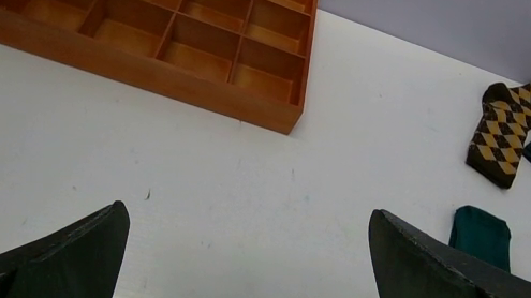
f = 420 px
- Can you tell me the distance from the gripper's fingers to the wooden divider tray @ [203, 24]? Measure in centimetres.
- 40.7 cm
